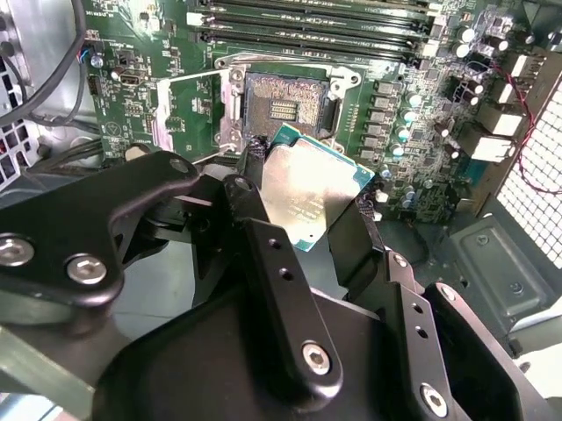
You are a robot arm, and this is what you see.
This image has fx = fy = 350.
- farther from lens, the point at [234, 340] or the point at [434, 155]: the point at [434, 155]
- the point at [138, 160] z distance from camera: 0.099 m
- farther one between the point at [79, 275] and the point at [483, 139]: the point at [483, 139]
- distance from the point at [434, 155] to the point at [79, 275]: 0.276 m
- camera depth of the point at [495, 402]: 0.085 m
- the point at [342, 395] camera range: 0.066 m
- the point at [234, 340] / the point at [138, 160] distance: 0.059 m
